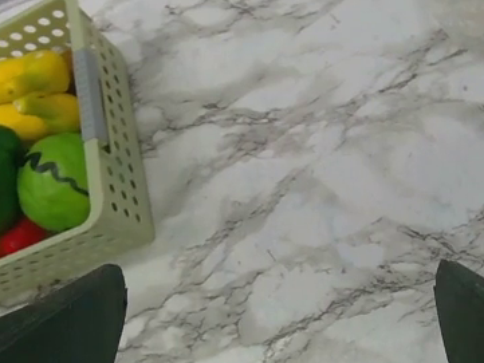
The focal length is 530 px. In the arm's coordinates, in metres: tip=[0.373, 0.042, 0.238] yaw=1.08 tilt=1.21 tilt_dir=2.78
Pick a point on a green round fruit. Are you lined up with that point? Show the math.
Green round fruit: pixel (52, 176)
Going straight down, the gripper lands at: (400, 335)
Error right in the image ≈ -0.227 m
Error up in the image ≈ 0.112 m
Image right, in the arm's axes = (cos(yaw), sin(yaw)) = (cos(1.08), sin(1.08)) = (0.471, 0.882)
Image up, in the arm's axes = (-sin(yaw), cos(yaw)) = (-0.882, 0.471)
Move = error right × image right + error up × image up = -0.227 × (0.471, 0.882) + 0.112 × (-0.882, 0.471) = (-0.206, -0.147) m
New position = tip + move = (0.373, 0.042) + (-0.206, -0.147) = (0.167, -0.105) m
Distance to move = √((-0.206)² + (-0.147)²) = 0.253 m
Lined up (within 0.02 m)? 0.253 ≥ 0.02, so no
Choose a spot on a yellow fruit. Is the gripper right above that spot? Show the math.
Yellow fruit: pixel (3, 82)
Going straight down, the gripper lands at: (400, 335)
Error right in the image ≈ -0.299 m
Error up in the image ≈ 0.208 m
Image right, in the arm's axes = (cos(yaw), sin(yaw)) = (cos(1.08), sin(1.08)) = (0.471, 0.882)
Image up, in the arm's axes = (-sin(yaw), cos(yaw)) = (-0.882, 0.471)
Move = error right × image right + error up × image up = -0.299 × (0.471, 0.882) + 0.208 × (-0.882, 0.471) = (-0.324, -0.166) m
New position = tip + move = (0.373, 0.042) + (-0.324, -0.166) = (0.049, -0.124) m
Distance to move = √((-0.324)² + (-0.166)²) = 0.364 m
Lined up (within 0.02 m)? 0.364 ≥ 0.02, so no
